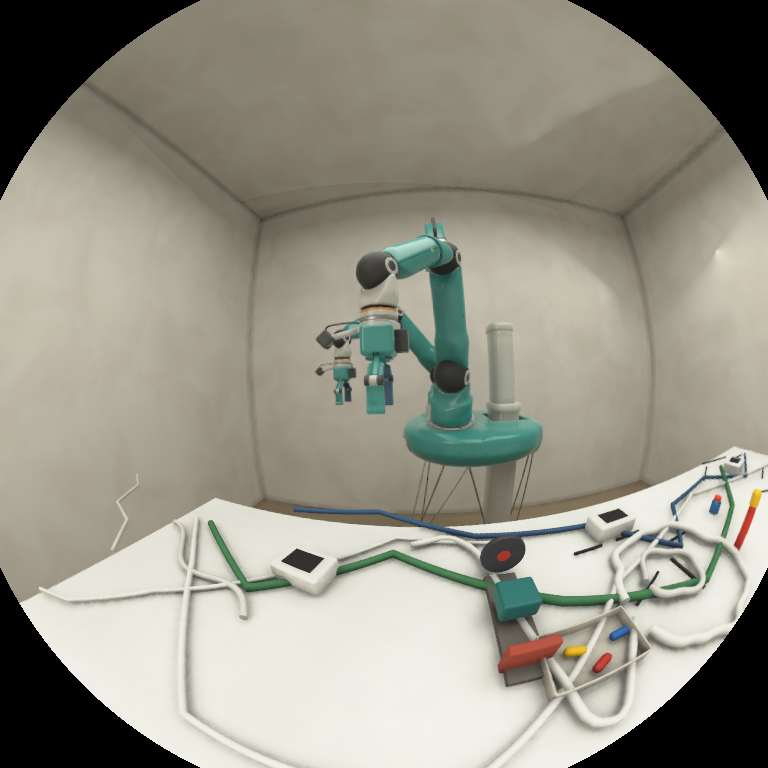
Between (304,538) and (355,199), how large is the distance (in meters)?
2.30

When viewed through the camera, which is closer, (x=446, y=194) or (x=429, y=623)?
(x=429, y=623)

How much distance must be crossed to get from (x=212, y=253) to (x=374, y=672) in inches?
84.60

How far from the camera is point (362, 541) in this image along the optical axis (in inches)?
16.75

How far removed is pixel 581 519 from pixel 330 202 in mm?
2501

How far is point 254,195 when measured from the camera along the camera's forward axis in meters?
1.53

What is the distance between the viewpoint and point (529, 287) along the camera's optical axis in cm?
160.1

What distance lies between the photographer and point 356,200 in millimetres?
1768

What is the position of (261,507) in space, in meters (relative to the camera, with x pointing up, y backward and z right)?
(-1.037, -1.814, -1.028)

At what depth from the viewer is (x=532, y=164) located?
3.839ft

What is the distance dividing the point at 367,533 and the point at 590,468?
209.7cm

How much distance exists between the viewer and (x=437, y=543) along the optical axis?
0.41 metres

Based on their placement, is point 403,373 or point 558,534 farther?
point 403,373

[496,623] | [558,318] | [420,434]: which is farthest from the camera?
[558,318]

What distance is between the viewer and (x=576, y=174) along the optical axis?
1107 mm

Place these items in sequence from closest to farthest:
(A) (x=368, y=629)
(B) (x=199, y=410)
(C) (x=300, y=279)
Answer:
(A) (x=368, y=629) → (B) (x=199, y=410) → (C) (x=300, y=279)

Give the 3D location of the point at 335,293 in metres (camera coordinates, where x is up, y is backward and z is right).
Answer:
(0.677, -1.818, -0.363)

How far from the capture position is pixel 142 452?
0.89 meters

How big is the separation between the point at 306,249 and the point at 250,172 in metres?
0.82

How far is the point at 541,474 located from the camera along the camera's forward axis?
1.63m

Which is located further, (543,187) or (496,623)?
(543,187)

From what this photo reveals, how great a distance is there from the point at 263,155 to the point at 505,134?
63.39 inches

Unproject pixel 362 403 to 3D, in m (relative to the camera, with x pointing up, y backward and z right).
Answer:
(-0.138, -1.814, -0.153)
